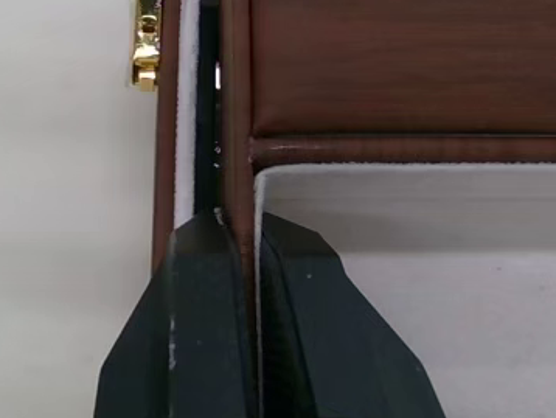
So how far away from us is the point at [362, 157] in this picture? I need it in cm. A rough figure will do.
The point at [362, 157] has a depth from the camera of 9 cm.
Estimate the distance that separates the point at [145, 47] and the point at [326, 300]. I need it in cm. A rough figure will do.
The point at [145, 47] and the point at [326, 300] sit about 7 cm from each other.
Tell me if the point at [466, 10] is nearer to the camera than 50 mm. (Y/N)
N
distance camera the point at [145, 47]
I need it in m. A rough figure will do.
The distance from the camera to the point at [145, 47] is 0.11 m.
